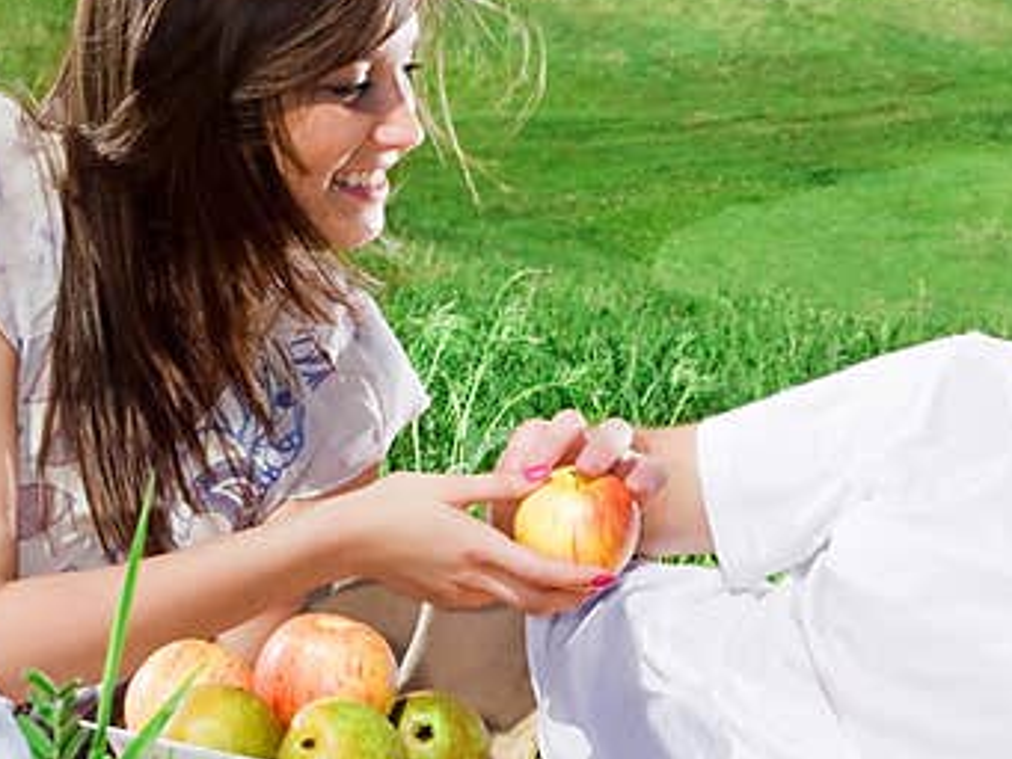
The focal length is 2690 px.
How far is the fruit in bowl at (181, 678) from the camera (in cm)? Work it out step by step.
Opposite edges: (121, 713), (249, 667)
Physical size ≈ 13.0 cm
Apparent size = √((249 - 121)² + (713 - 667)²) = 136 px
Depth = focal length · physical size / apparent size = 2690 · 13.0 / 136 = 257.1 cm
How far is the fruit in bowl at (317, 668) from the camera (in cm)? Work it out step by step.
Opposite edges: (252, 670), (399, 670)
Physical size ≈ 14.2 cm
Apparent size = 399 - 252 = 147 px
Depth = focal length · physical size / apparent size = 2690 · 14.2 / 147 = 259.9 cm
